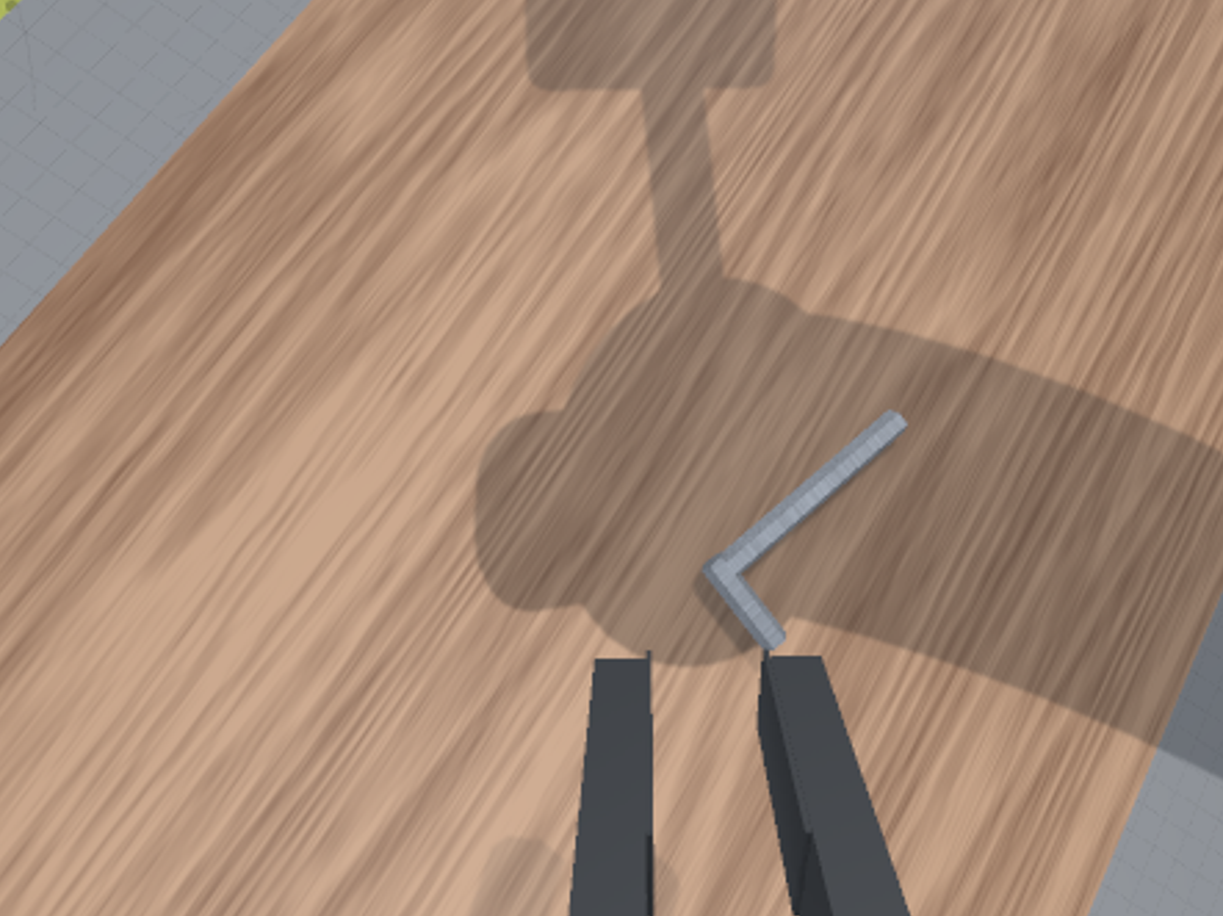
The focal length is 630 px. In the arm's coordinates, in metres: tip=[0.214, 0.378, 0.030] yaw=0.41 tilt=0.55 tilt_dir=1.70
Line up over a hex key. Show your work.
Hex key: at (784, 521)
Spot straight below the gripper: (664, 638)
Offset right in the image: about 0.031 m
Offset up in the image: about 0.029 m
Image right, in the arm's axes = (cos(yaw), sin(yaw)) = (cos(0.41), sin(0.41)) = (0.917, 0.399)
Image up, in the arm's axes = (-sin(yaw), cos(yaw)) = (-0.399, 0.917)
Move = offset right * image right + offset up * image up = 0.031 * (0.917, 0.399) + 0.029 * (-0.399, 0.917) = (0.017, 0.039) m
New position = tip + move = (0.214, 0.378) + (0.017, 0.039) = (0.231, 0.417) m
Length of the move = sqrt(0.017^2 + 0.039^2) = 0.043 m
Lined up before moving (within 0.02 m)? 0.043 >= 0.02, so no
